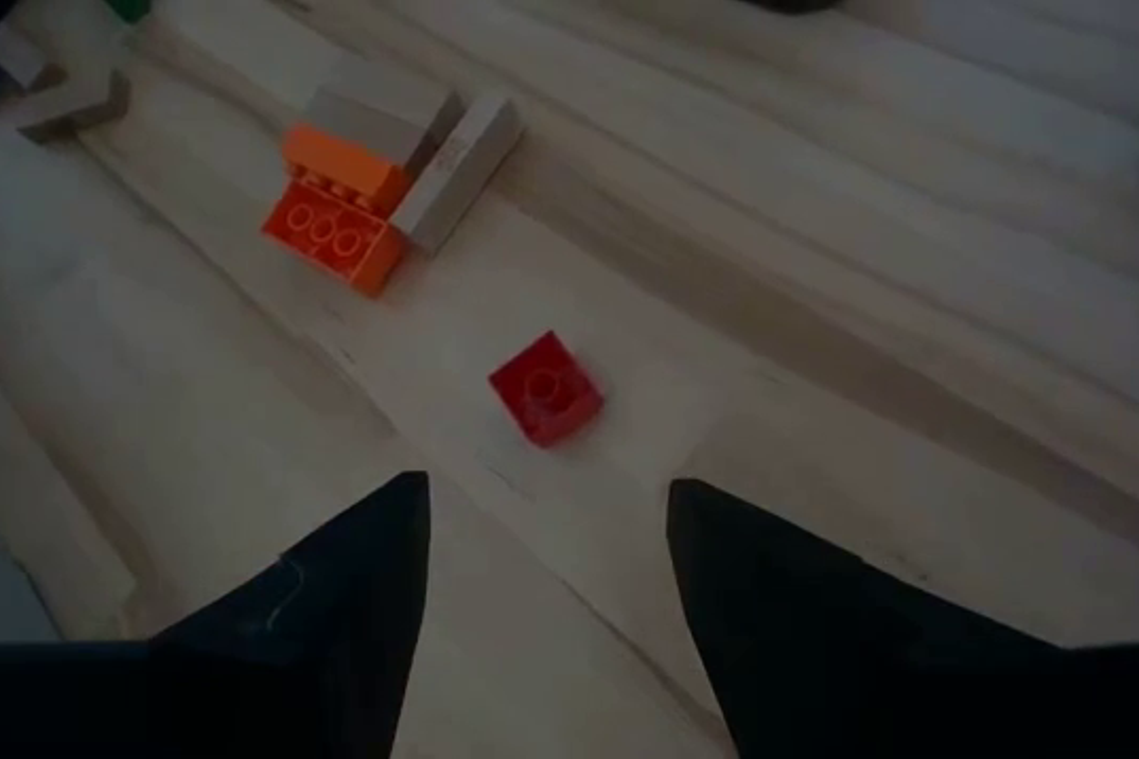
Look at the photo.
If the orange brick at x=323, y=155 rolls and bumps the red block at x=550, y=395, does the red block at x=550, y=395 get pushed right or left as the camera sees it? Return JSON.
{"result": "right"}

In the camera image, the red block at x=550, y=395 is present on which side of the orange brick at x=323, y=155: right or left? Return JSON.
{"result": "right"}

